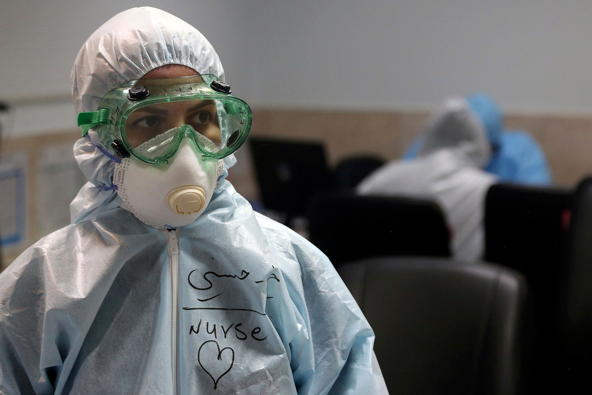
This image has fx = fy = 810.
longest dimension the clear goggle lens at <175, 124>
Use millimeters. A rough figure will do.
Approximately 150 millimetres
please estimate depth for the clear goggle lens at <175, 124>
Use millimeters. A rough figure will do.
Approximately 964 millimetres
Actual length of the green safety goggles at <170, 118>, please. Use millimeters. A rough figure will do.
Approximately 205 millimetres
